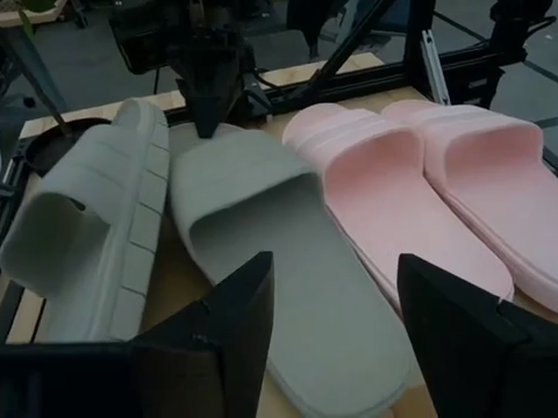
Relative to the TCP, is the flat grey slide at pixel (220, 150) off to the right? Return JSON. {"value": false}
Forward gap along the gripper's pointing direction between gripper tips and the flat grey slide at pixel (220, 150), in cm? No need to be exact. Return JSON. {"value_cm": 21}
